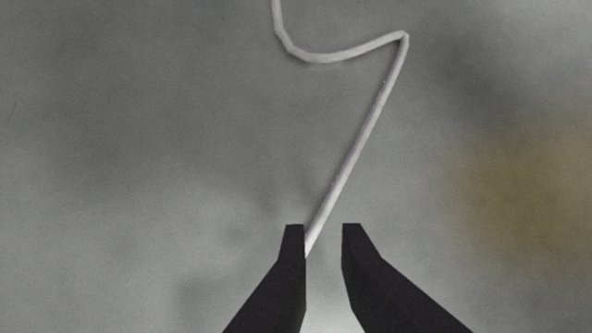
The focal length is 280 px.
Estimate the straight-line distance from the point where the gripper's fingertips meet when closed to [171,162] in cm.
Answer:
8.5

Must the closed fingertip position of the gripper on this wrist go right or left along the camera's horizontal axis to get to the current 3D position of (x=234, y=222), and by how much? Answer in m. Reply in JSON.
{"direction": "left", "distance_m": 0.041}

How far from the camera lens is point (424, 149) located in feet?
0.541

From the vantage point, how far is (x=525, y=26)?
201 mm

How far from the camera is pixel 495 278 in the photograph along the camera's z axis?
0.154m

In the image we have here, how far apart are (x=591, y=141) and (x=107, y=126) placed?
0.296m

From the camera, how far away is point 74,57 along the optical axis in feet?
0.471

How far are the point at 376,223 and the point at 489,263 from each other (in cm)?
6.9

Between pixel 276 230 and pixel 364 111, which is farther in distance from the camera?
pixel 364 111

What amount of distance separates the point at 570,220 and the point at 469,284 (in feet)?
0.270

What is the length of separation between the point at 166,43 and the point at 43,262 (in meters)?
0.121

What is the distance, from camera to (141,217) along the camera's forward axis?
0.132 meters

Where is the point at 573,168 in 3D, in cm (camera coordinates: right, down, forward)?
(17.9, 0.1, 17.9)

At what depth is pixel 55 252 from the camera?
123 millimetres

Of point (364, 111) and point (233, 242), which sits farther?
point (364, 111)

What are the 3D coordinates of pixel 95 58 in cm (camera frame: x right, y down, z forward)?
(-10.4, -5.6, 14.5)

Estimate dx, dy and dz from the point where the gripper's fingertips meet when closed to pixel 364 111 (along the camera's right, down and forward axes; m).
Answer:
(0.030, -0.065, 0.051)

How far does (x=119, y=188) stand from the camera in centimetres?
13.3

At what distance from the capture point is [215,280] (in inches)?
5.15

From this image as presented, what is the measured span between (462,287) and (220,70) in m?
0.177

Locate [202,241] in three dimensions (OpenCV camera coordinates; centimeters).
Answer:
(-4.5, 3.6, 13.4)

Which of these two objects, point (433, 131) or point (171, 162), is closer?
point (171, 162)

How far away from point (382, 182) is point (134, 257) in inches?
5.10

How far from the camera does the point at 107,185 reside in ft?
0.435
